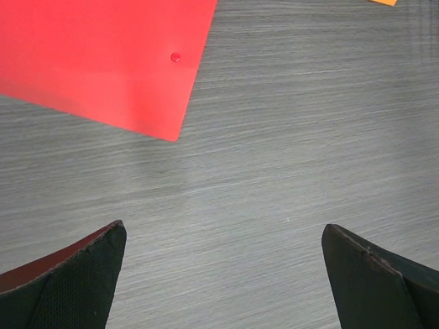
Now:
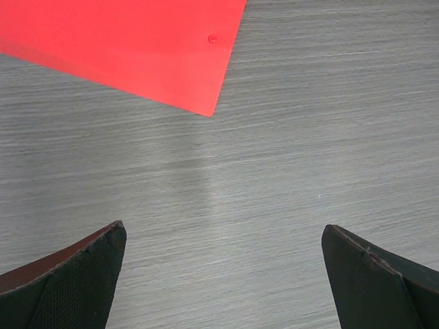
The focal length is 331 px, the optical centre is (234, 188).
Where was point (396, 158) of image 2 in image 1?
[362, 177]
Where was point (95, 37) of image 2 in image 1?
[38, 53]
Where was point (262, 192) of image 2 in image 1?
[230, 219]
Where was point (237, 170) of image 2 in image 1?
[204, 198]
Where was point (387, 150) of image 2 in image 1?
[353, 170]
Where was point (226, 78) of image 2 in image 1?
[191, 99]
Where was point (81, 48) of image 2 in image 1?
[20, 65]
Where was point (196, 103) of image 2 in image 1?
[159, 128]
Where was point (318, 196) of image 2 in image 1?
[286, 220]
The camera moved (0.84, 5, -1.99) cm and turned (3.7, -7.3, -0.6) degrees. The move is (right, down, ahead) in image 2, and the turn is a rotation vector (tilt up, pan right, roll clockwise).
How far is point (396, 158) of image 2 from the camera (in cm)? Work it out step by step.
Match in image 1: (362, 177)
Lens distortion: small
With the camera's turn undone = (362, 177) rotated by (-3.7, 7.3, 0.6) degrees = (413, 200)
Disparity in y = 200 − 158 = 42 px
Pixels from centre = 200 − 188 = 12 px
Depth = (focal length × move down − pixels from centre × move ahead) / disparity = (331 × 5 − 12 × (-1.99)) / 42 = (1655 − (-23.88)) / 42 = 1678.88 / 42 = 40.0 cm
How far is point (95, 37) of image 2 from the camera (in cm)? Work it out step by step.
Match in image 1: (38, 53)
Lens distortion: small
With the camera's turn undone = (38, 53) rotated by (-3.7, 7.3, 0.6) degrees = (96, 83)
Disparity in y = 83 − 37 = 46 px
Pixels from centre = 83 − 188 = -105 px
Depth = (focal length × move down − pixels from centre × move ahead) / disparity = (331 × 5 − (-105) × (-1.99)) / 46 = (1655 − 208.95) / 46 = 1446.05 / 46 = 31.4 cm
